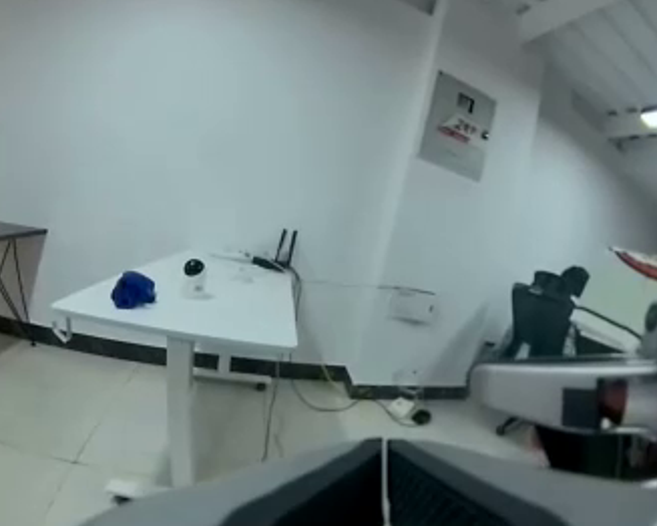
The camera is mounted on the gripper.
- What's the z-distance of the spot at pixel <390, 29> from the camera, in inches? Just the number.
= 66.2
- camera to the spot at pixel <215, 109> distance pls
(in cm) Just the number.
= 158.6
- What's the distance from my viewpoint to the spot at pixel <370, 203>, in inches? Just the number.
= 72.0
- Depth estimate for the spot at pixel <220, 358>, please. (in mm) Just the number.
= 1647
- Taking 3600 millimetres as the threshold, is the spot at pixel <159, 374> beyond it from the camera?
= no
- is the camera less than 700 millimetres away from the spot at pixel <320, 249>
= no
